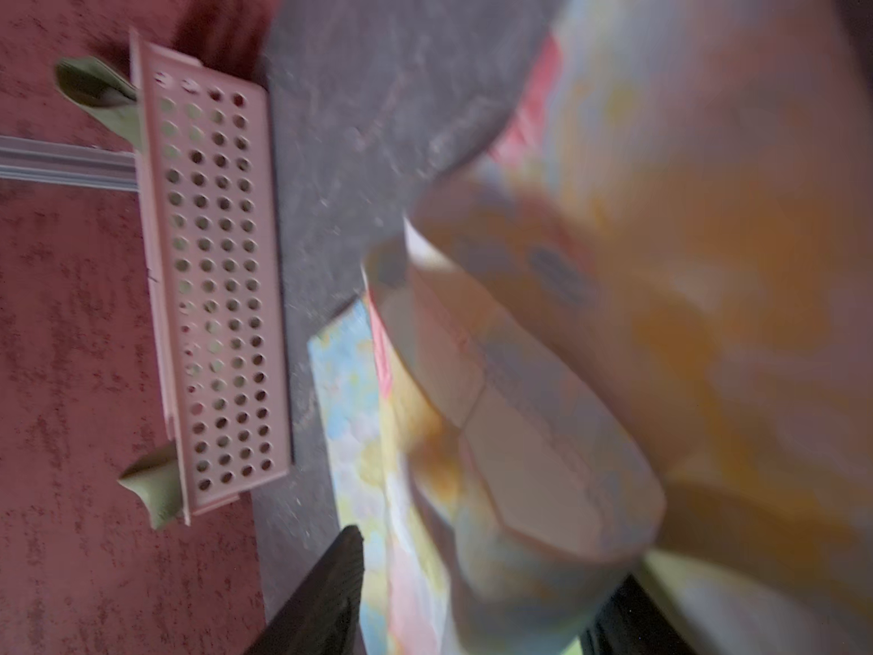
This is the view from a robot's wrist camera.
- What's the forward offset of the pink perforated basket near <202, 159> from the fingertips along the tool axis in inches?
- 9.7 inches
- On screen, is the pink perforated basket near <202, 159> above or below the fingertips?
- above
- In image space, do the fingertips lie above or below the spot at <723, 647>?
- above
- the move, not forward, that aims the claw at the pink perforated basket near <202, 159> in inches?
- left by 7.5 inches and up by 2.6 inches
